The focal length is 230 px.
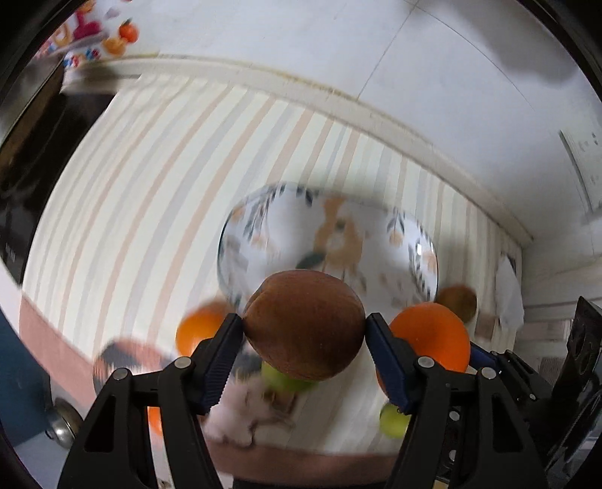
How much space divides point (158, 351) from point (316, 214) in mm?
248

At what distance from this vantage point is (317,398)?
0.239 meters

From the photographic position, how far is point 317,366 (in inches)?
3.93

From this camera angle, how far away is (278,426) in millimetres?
221

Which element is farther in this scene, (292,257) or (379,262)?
(379,262)

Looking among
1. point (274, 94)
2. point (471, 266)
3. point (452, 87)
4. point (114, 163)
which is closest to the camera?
point (452, 87)

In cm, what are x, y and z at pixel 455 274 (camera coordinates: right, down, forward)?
(25.0, 3.1, 31.9)

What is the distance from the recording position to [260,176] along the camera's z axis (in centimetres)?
27.6

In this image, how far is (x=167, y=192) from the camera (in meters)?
0.246

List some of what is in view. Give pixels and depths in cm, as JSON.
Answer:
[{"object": "patterned plate", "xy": [263, 241], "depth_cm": 25.3}, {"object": "striped tablecloth", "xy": [150, 180], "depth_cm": 24.3}, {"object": "reddish-brown apple", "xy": [303, 324], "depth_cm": 9.8}]

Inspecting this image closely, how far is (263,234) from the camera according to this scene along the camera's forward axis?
25.4cm

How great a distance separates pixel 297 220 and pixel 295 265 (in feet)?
0.170

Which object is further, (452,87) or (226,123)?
(226,123)

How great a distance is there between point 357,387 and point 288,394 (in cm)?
8.7

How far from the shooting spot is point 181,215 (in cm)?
24.6

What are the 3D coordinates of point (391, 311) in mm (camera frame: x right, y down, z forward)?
(112, 71, 270)

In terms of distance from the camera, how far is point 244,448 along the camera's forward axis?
205mm

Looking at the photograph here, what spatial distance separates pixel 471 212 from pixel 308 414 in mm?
444
